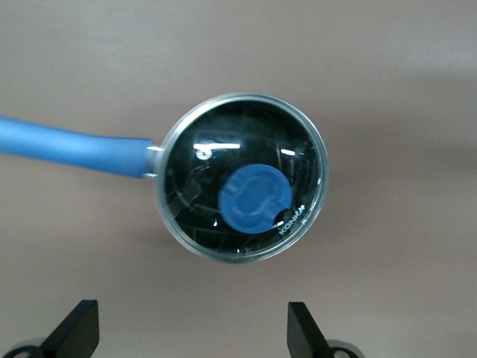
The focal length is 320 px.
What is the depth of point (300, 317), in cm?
13.1
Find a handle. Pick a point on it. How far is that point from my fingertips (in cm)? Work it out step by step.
Where the fingertips would meet: at (193, 307), depth: about 16.4 cm
Handle: at (122, 156), depth: about 29.6 cm
Forward = object depth - fingertip depth = 29.6 - 16.4 = 13.2 cm
Right of the fingertips: about -7.4 cm
Down from the fingertips: about -8.9 cm
Straight-line distance = sqrt(forward^2 + right^2 + down^2) = sqrt(13.2^2 + (-7.4)^2 + (-8.9)^2) = 17.6 cm
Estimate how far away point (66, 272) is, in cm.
40.7
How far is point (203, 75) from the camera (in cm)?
36.6
